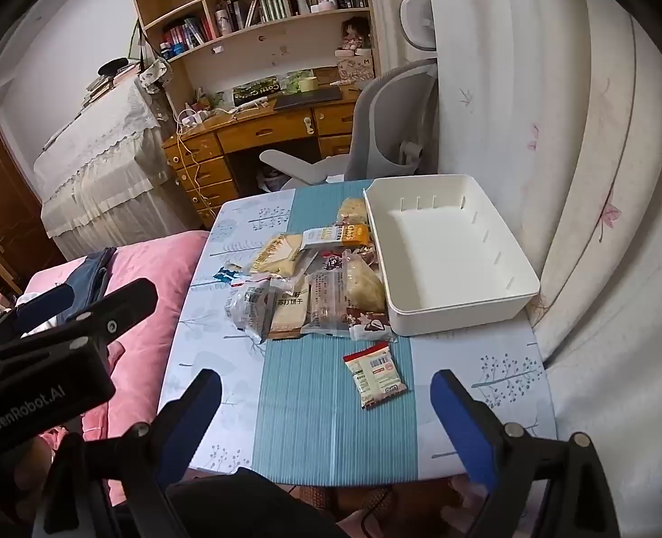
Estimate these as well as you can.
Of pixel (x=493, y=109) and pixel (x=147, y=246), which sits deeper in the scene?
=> pixel (x=147, y=246)
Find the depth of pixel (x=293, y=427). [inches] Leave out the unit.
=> 13.6
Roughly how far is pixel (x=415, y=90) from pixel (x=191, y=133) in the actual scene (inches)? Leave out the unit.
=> 44.4
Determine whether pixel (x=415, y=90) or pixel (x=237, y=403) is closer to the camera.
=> pixel (x=237, y=403)
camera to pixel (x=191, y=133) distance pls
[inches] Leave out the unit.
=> 47.1
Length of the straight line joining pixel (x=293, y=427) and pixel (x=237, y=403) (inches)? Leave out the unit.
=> 3.9
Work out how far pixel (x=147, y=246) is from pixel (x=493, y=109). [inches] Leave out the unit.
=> 46.4
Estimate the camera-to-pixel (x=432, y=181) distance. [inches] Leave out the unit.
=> 21.6
